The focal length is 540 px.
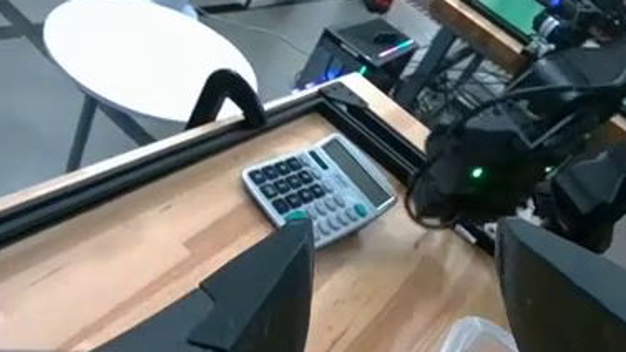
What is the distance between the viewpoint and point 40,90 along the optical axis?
184.1 centimetres

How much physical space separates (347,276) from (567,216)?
0.274 meters

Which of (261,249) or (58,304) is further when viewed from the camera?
(58,304)

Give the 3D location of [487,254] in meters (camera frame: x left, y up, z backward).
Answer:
(-0.229, -0.103, -0.692)

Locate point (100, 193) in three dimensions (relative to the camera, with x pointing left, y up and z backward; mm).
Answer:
(182, -14, -483)

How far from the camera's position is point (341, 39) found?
5.941 feet

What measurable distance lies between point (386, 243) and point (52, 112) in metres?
1.513

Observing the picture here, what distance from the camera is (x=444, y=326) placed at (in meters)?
0.562

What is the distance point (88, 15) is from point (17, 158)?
28.42 inches

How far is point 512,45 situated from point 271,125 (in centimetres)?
117.0

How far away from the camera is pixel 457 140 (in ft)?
1.626

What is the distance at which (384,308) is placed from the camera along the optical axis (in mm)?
546

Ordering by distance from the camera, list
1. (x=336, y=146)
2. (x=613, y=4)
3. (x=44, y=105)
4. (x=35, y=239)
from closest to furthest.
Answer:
(x=35, y=239) → (x=336, y=146) → (x=613, y=4) → (x=44, y=105)

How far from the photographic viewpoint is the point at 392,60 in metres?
1.864

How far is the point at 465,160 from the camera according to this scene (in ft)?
1.632

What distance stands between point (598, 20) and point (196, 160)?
57.64 inches

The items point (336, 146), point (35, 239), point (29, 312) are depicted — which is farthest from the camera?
point (336, 146)

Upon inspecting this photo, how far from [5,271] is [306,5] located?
3196 mm

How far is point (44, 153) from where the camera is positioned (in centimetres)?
165.5

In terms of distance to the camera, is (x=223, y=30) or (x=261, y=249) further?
(x=223, y=30)

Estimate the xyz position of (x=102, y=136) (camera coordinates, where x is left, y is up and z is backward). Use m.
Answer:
(0.637, 0.121, -1.699)

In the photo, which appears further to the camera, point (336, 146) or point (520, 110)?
point (336, 146)

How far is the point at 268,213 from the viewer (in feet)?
1.844
